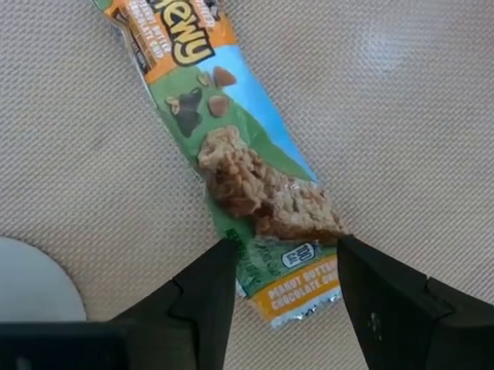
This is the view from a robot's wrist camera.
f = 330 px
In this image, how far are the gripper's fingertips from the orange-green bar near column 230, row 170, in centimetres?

approximately 3.1 cm

